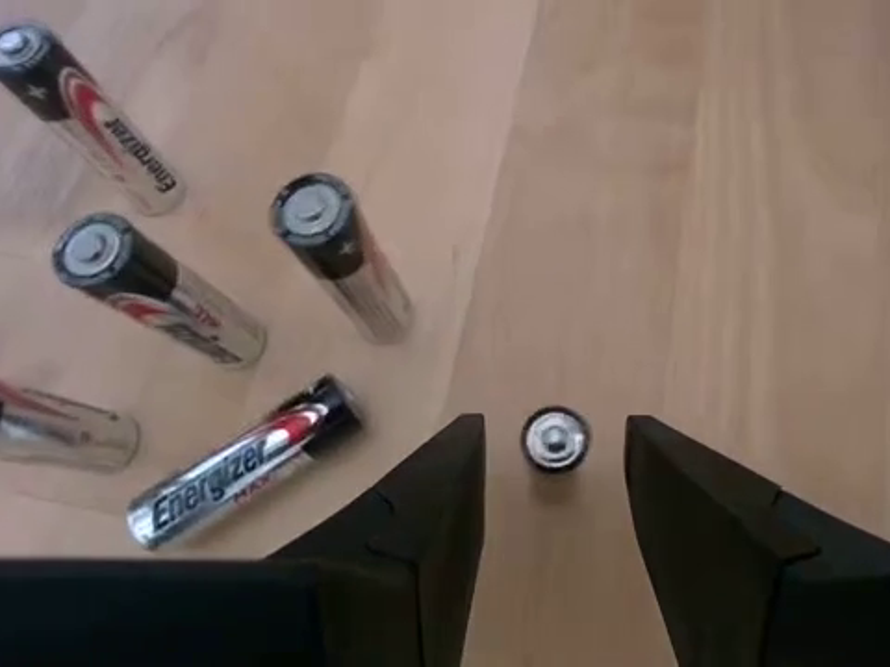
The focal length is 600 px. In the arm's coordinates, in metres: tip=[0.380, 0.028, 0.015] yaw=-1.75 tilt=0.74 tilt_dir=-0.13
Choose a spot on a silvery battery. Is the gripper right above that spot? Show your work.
Silvery battery: at (197, 497)
Where the gripper would land: (564, 444)
Offset right in the picture ~ -0.075 m
Offset up in the picture ~ -0.007 m
Picture right, in the arm's axes = (cos(yaw), sin(yaw)) = (cos(-1.75), sin(-1.75)) = (-0.178, -0.984)
Picture up, in the arm's axes = (-sin(yaw), cos(yaw)) = (0.984, -0.178)
Move = offset right * picture right + offset up * picture up = -0.075 * (-0.178, -0.984) + (-0.007) * (0.984, -0.178) = (0.006, 0.075) m
New position = tip + move = (0.380, 0.028) + (0.006, 0.075) = (0.386, 0.103) m
Length of the move = sqrt(0.006**2 + 0.075**2) = 0.075 m
Lined up (within 0.02 m)? 0.075 >= 0.02, so no
